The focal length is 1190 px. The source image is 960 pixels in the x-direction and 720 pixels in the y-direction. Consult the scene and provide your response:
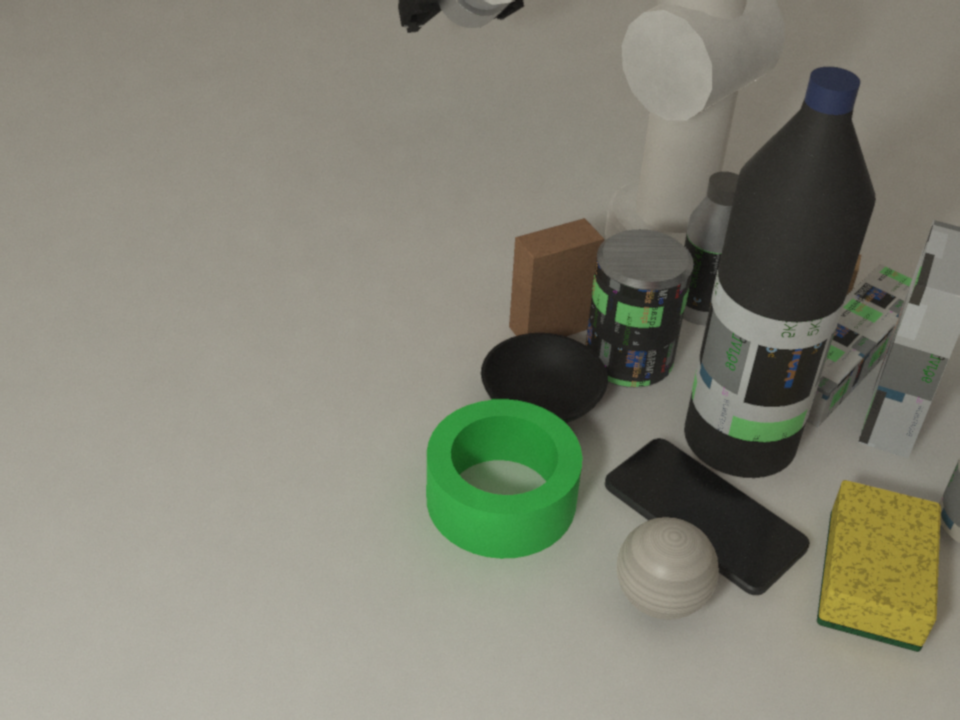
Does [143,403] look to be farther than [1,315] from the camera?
No

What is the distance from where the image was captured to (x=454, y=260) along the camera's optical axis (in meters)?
1.076

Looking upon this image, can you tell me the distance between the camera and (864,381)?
977 mm

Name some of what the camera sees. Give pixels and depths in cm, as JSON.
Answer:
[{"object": "phone", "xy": [712, 508], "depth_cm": 85.9}, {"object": "can", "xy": [638, 305], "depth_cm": 89.8}]

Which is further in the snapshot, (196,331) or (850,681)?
(196,331)

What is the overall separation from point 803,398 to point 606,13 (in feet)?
2.473

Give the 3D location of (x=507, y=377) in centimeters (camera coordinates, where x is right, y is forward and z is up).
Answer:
(2.2, 95.4, -1.4)

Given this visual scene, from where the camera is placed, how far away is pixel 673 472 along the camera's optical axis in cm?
88.4

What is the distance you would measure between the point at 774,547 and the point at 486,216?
44.5cm

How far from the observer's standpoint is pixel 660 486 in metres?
0.873

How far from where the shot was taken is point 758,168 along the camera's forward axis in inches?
29.67

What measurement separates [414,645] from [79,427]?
0.324 m

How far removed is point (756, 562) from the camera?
0.824 meters

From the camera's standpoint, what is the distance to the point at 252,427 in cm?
91.4

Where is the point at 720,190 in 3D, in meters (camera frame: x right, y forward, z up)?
(0.191, 0.942, 0.134)

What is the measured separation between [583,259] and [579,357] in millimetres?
79

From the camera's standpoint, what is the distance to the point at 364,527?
33.29 inches
